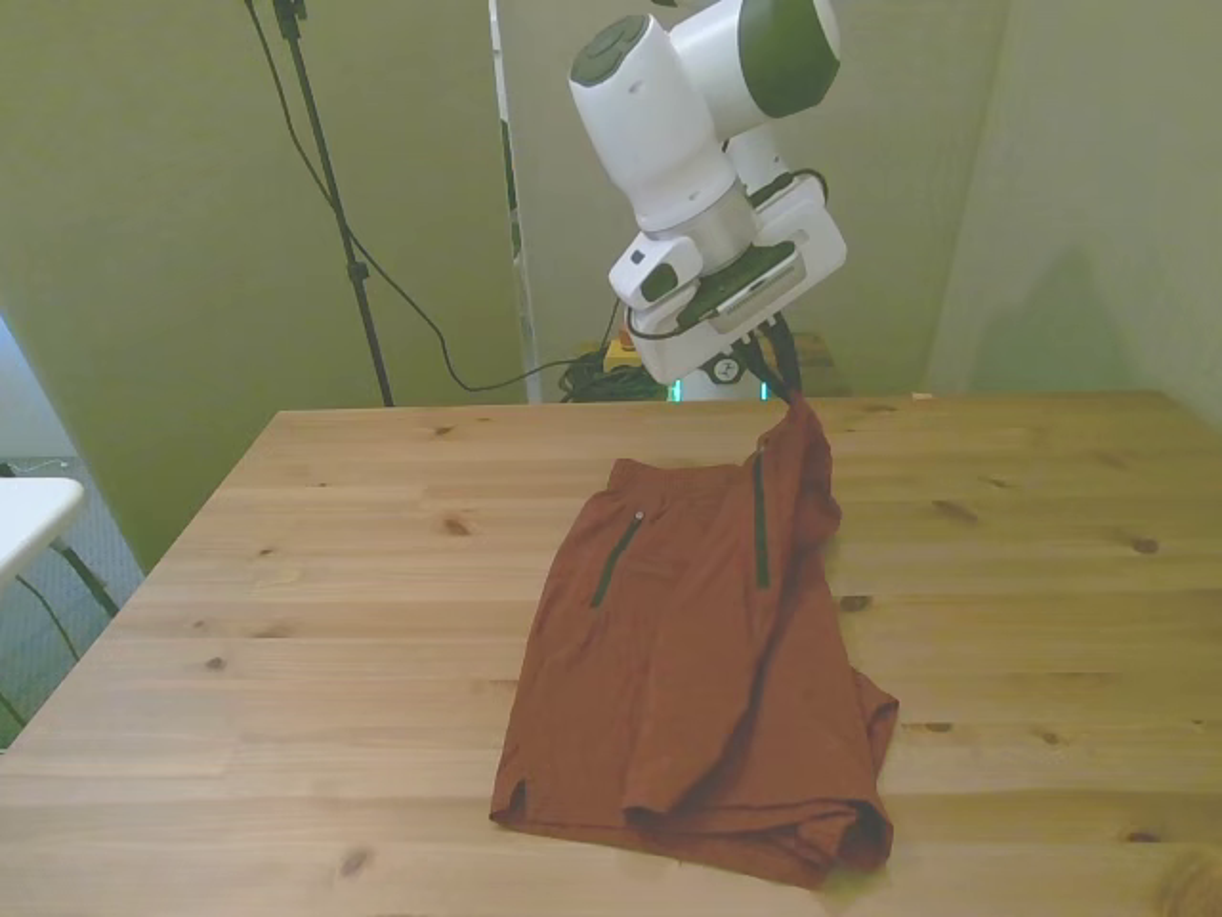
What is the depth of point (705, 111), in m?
0.550
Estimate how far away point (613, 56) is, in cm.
51.3
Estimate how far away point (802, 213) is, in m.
0.614
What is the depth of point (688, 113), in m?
0.534
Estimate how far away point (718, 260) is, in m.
0.590
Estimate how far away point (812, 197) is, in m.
0.611
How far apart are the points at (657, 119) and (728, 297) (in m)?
0.161
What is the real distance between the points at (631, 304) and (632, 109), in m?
0.142
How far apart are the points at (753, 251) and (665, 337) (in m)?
0.100
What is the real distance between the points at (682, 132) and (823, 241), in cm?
16.7
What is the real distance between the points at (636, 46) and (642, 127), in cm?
5.0
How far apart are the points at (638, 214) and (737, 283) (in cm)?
10.4
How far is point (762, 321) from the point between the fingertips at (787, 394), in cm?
8.8
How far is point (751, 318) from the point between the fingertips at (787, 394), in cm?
10.2
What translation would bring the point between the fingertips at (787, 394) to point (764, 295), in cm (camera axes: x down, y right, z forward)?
-7.8, -3.7, -7.6
